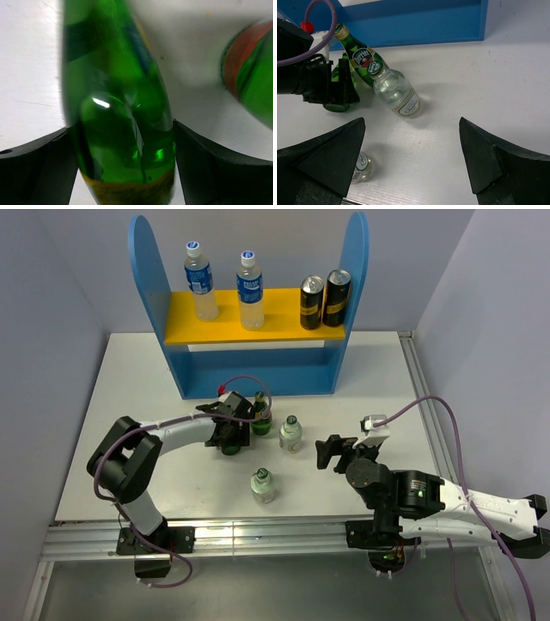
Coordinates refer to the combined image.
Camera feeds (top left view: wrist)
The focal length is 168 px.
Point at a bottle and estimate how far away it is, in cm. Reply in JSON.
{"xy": [123, 141], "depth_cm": 11.6}
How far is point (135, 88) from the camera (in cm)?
11.5
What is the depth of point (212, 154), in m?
0.075
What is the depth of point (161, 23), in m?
0.120
